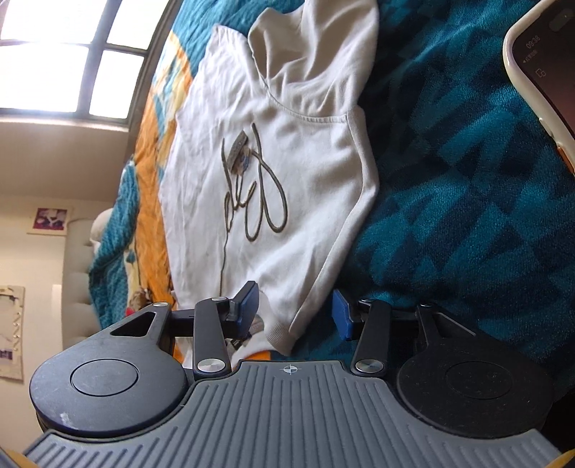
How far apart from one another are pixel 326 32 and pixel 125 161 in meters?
2.48

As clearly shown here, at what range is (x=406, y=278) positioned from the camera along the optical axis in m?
0.11

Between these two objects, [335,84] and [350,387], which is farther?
[335,84]

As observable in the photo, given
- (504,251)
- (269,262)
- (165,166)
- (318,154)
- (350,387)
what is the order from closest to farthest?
(350,387) < (504,251) < (318,154) < (269,262) < (165,166)

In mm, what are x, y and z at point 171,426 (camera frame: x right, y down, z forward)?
(-23, 38, 36)

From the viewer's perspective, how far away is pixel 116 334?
0.215ft

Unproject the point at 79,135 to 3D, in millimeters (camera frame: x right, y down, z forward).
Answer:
(-1809, -764, 1624)

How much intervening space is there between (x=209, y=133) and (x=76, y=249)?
190.9 centimetres

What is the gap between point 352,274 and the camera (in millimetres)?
140

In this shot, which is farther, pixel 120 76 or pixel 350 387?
pixel 120 76

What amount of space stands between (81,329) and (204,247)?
1.56 metres

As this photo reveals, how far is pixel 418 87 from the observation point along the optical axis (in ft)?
0.36

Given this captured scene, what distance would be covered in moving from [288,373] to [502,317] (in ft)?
0.28

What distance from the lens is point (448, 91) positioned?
3.79 inches

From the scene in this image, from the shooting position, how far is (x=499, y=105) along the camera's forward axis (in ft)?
0.25

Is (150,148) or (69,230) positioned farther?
(69,230)

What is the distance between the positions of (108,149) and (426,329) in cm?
255.0

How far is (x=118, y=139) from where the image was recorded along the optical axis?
1849 millimetres

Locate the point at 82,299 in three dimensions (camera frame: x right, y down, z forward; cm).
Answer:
(-137.6, 47.5, 129.2)

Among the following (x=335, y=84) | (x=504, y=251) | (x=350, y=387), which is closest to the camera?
(x=350, y=387)

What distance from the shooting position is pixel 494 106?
7.8 centimetres

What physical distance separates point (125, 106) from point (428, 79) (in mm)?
2453

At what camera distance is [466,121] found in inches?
3.53
